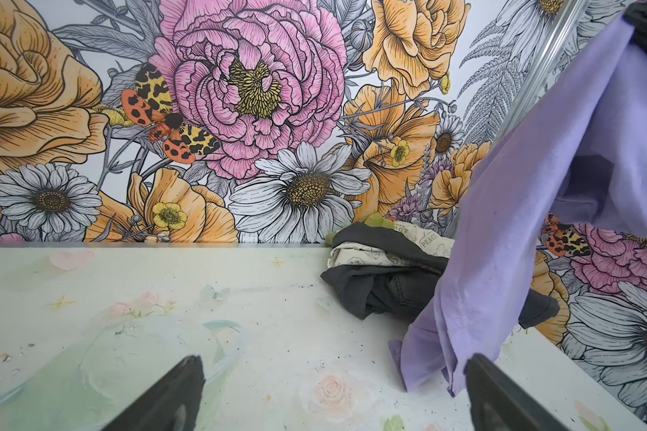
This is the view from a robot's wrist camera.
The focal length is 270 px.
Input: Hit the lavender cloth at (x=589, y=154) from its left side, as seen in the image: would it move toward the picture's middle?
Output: no
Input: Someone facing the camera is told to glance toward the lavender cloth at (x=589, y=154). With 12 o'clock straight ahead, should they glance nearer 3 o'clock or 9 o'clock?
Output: 9 o'clock
